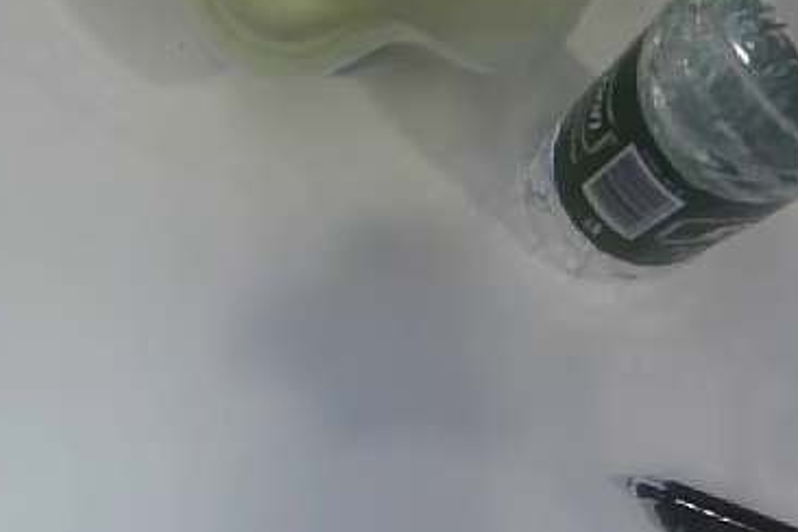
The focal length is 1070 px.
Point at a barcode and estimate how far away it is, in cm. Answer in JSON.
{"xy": [624, 188], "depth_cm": 29.3}
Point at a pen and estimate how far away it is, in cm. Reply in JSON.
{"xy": [692, 515], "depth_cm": 33.7}
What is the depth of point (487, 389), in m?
0.34
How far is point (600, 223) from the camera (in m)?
0.31
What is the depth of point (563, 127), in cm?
32.2
